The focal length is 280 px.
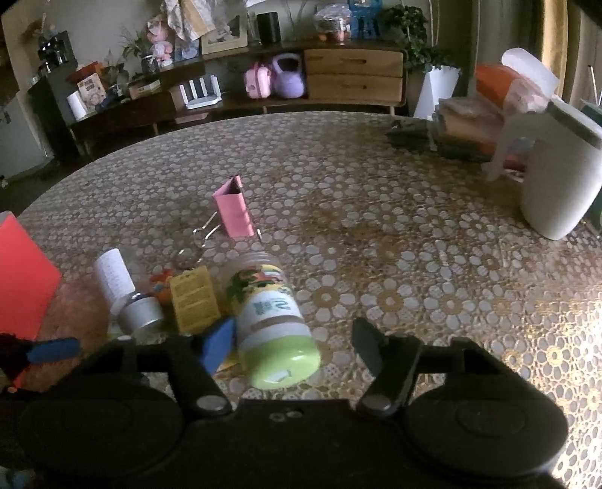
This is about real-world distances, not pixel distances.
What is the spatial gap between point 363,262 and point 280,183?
140mm

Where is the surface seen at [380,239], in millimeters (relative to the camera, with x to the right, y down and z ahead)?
(75, -16, 239)

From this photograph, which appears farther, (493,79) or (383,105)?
(383,105)

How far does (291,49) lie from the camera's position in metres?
1.18

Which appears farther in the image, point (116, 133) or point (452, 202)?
point (116, 133)

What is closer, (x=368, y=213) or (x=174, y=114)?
(x=368, y=213)

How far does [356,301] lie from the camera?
202 millimetres

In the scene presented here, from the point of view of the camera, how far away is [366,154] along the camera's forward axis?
33.2 cm

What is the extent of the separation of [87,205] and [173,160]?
6.33 inches

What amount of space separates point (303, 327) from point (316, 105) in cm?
165.2

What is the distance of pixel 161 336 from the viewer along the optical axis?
0.638 feet

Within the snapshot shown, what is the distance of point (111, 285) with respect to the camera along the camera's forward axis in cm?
16.9

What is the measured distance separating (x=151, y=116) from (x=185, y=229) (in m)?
1.80

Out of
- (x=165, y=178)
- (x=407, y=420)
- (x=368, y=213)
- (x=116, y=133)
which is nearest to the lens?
(x=407, y=420)

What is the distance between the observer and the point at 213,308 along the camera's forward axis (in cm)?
17.5

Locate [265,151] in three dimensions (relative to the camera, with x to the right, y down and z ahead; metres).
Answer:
(-0.040, -0.143, 0.362)

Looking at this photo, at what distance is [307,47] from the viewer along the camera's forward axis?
1.14 metres

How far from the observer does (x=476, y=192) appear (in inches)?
10.60

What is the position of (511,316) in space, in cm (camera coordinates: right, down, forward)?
(17.3, 4.8, 17.2)

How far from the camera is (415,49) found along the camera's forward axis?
1004 millimetres

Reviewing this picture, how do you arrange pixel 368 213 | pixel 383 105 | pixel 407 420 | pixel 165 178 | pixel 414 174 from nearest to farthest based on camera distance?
pixel 407 420 < pixel 368 213 < pixel 414 174 < pixel 165 178 < pixel 383 105

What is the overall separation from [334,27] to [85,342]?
1.61 meters
